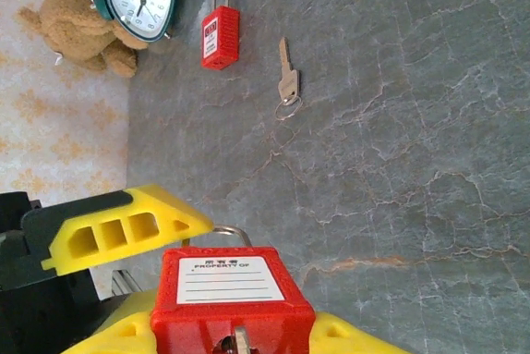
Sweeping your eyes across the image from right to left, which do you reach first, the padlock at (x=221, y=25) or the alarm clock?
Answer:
The padlock.
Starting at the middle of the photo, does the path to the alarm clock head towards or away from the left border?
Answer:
Towards.
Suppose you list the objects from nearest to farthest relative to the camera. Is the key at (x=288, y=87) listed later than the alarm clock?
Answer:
No.
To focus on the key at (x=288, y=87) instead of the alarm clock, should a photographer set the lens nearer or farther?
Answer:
Nearer.
